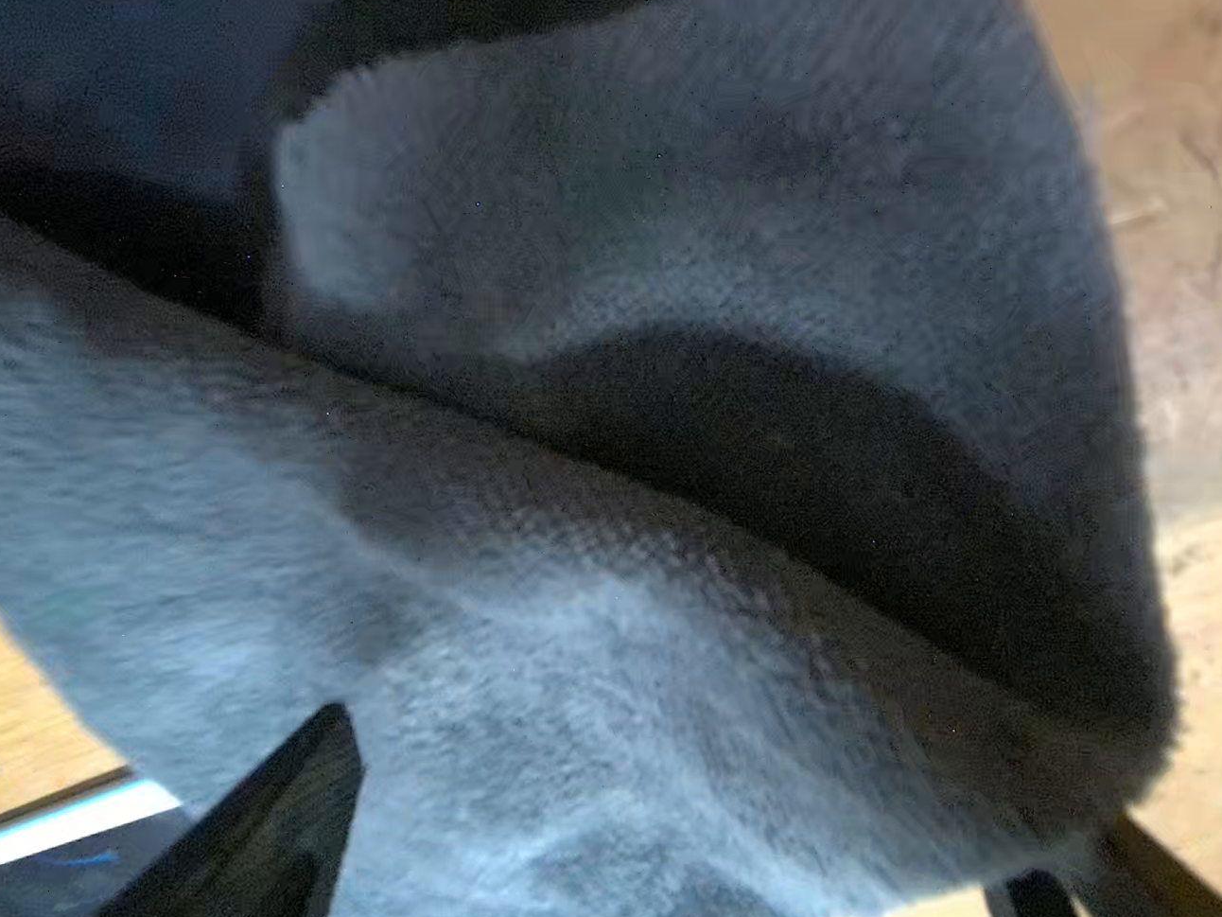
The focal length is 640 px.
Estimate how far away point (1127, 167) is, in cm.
8.2
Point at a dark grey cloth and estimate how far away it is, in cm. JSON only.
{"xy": [657, 476], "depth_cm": 10.1}
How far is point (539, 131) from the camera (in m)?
0.092
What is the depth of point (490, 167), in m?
0.095
